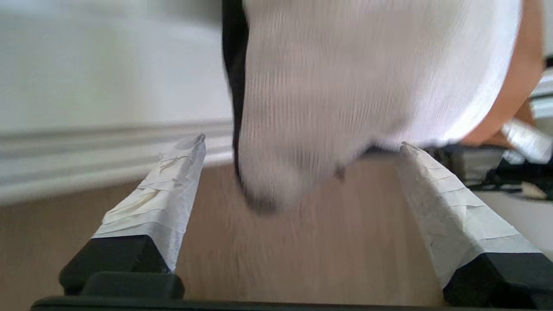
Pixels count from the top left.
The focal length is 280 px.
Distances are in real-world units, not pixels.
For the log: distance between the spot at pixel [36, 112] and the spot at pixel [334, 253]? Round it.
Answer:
37in.
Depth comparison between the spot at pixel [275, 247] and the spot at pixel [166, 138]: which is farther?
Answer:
The spot at pixel [275, 247].
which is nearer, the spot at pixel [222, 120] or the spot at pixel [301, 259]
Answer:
The spot at pixel [222, 120].
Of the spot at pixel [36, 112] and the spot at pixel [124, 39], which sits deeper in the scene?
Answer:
The spot at pixel [124, 39].
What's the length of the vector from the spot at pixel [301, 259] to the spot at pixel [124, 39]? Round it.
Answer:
31in.
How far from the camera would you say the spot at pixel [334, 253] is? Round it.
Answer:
40in.
